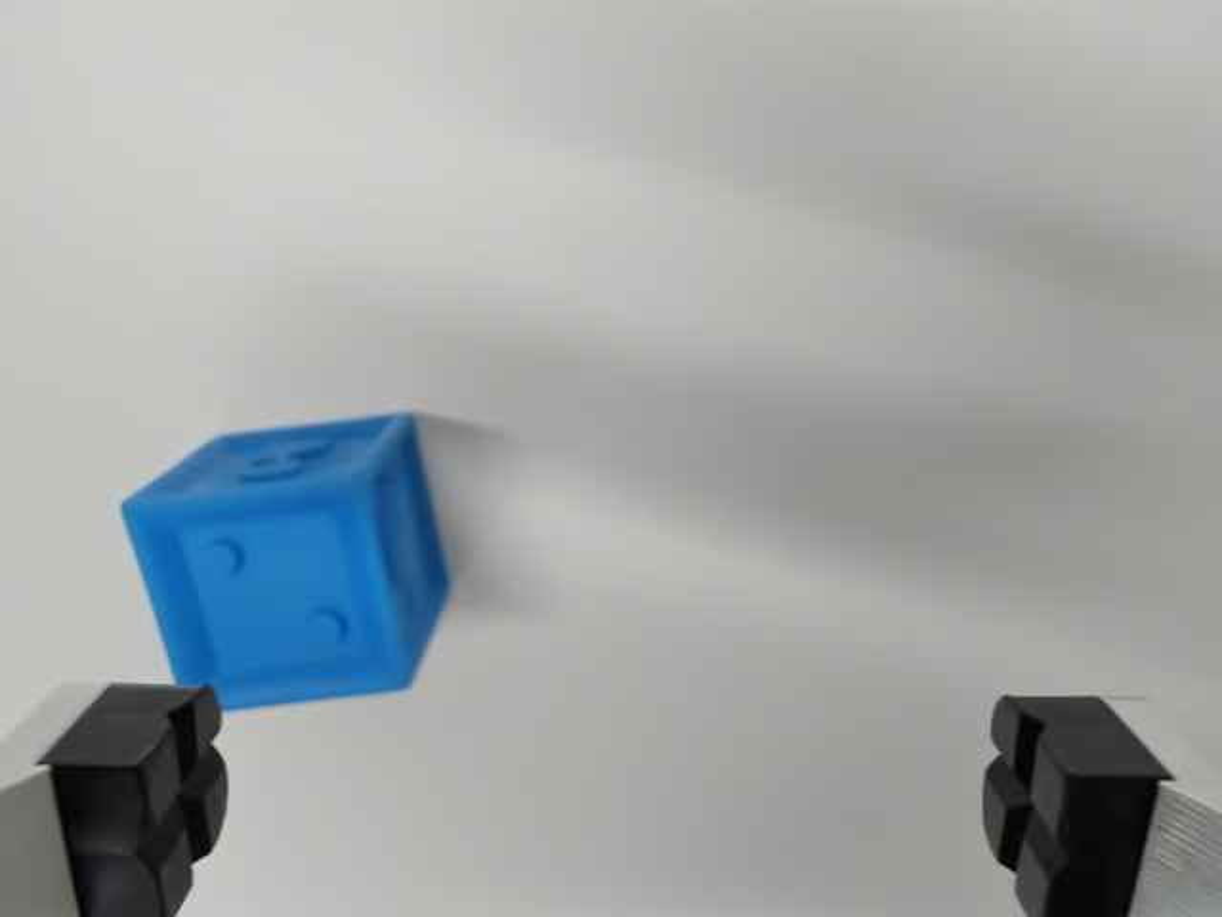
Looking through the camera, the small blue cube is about 0.205 metres away.
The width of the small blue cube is 0.071 metres.
